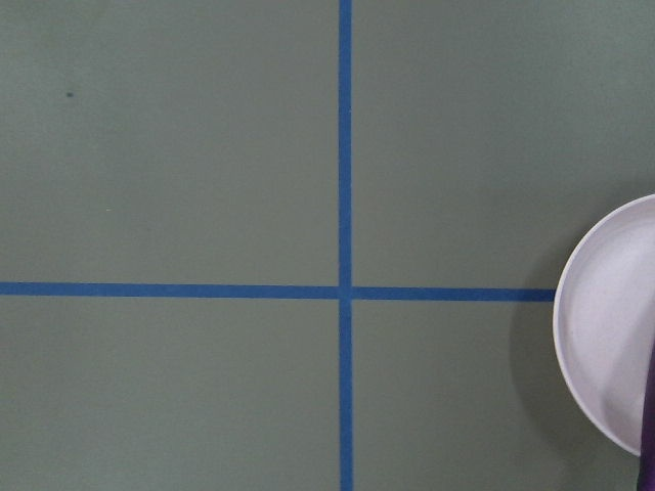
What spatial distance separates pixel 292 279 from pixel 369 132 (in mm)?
130

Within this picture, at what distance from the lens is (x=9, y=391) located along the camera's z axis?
1.199ft

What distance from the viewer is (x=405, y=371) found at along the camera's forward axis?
0.363 metres

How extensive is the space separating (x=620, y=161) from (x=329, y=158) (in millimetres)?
227

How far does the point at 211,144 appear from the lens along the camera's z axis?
14.68 inches

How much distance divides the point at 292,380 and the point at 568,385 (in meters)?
0.200

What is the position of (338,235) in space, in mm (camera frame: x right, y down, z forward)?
(8, -9, 369)

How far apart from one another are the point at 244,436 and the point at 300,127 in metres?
0.242

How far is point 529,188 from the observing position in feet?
1.209

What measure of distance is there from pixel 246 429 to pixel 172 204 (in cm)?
18.3

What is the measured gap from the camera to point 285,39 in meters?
0.375

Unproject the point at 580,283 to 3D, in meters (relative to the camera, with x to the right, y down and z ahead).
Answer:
(0.191, 0.027, 0.358)

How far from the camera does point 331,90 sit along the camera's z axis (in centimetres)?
37.4

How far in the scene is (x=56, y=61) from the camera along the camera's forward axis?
0.377 metres

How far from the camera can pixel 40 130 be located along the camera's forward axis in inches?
14.76

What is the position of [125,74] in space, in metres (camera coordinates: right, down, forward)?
(-0.160, -0.138, 0.376)

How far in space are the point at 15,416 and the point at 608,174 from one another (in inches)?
19.51

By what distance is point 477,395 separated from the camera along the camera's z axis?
0.362 m
